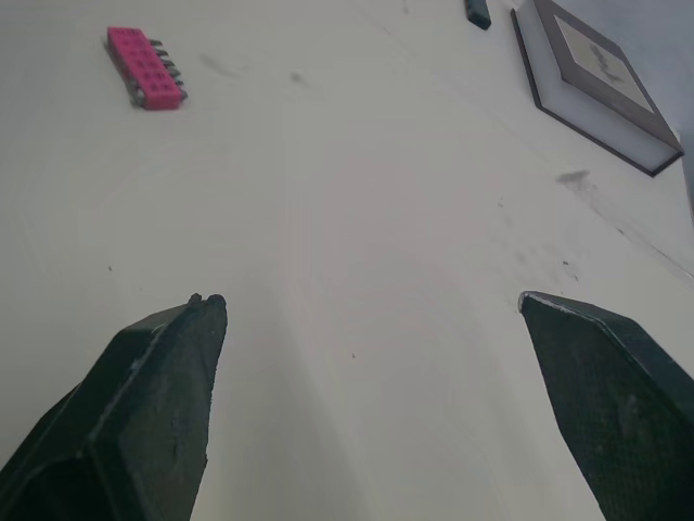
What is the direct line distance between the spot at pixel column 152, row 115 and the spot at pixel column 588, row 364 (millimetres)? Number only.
209
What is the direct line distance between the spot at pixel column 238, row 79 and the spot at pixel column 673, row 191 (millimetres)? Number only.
495
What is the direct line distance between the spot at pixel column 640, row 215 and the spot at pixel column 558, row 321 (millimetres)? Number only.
401
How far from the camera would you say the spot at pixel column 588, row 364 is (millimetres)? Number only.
75
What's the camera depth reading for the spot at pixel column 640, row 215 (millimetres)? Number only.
406
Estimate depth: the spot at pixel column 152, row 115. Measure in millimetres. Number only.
207
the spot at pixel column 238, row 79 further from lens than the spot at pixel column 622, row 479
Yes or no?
Yes.
